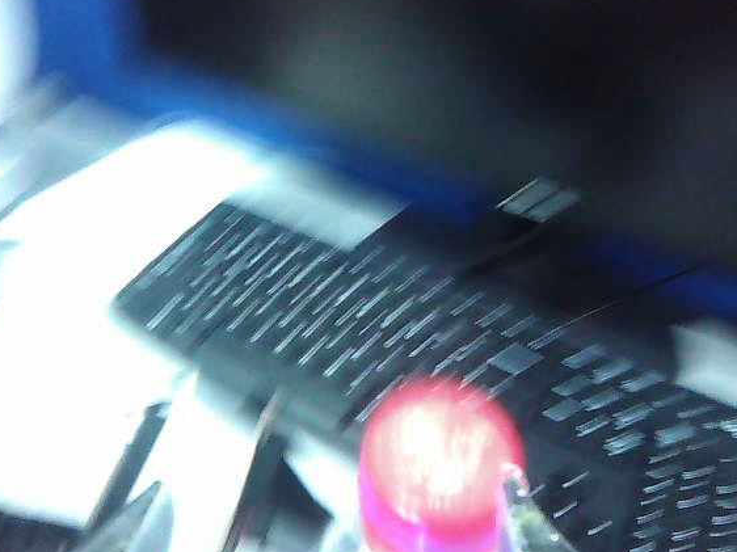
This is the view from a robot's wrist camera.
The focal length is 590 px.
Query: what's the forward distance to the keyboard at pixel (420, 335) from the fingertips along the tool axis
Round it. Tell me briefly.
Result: Close to 10 inches.
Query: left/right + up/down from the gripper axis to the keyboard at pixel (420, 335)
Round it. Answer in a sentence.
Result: It's 1 inch right and 7 inches down in the gripper's frame.
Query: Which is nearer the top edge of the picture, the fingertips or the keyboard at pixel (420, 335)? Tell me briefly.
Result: The keyboard at pixel (420, 335) is nearer the top of the picture than the fingertips.
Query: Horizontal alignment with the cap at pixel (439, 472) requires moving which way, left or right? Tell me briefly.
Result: Right, judging by the image.
